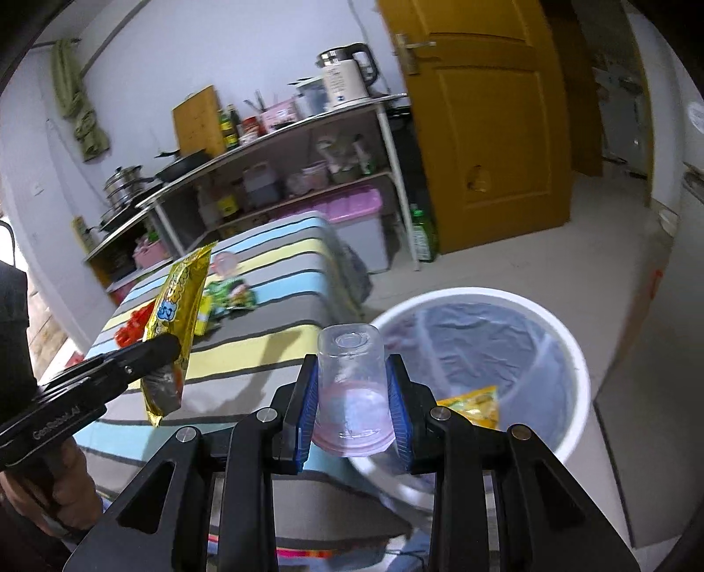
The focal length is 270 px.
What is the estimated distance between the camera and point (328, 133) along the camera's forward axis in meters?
0.98

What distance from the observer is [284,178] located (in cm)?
124.0

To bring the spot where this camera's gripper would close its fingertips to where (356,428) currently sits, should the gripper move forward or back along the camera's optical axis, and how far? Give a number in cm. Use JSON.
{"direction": "back", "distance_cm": 3.0}

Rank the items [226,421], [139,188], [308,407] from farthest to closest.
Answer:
1. [139,188]
2. [226,421]
3. [308,407]

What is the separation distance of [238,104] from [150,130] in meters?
0.61

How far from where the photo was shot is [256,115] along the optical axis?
1.08 meters

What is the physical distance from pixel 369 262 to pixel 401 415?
1.11m

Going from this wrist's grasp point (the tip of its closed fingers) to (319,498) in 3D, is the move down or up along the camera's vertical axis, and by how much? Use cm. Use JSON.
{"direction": "down", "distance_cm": 9.3}

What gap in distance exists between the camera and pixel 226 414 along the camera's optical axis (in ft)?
0.66

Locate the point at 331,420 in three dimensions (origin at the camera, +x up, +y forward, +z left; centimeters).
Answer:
(-5.1, 10.2, 0.8)

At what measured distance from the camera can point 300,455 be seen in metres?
0.07

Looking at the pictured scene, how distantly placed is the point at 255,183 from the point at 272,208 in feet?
0.51

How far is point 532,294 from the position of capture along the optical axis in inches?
33.47

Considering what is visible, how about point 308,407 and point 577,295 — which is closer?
point 308,407

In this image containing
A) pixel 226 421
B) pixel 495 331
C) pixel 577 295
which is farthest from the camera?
pixel 577 295

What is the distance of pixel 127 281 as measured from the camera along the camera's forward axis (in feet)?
3.70

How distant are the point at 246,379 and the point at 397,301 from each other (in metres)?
0.86

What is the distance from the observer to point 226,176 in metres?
1.21

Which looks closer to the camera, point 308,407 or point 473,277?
point 308,407

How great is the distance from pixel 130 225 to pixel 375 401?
1.37m

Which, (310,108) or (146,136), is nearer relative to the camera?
(310,108)

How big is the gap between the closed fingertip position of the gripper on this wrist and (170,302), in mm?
121

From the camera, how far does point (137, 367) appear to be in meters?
0.11

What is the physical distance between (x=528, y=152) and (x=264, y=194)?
4.121ft

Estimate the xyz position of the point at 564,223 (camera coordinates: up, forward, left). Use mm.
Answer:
(395, 1102, -1172)

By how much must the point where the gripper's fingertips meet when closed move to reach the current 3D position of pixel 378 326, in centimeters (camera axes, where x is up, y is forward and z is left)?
(0.3, 16.5, -3.0)

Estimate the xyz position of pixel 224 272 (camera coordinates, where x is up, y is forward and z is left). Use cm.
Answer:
(3.7, 39.7, 20.0)
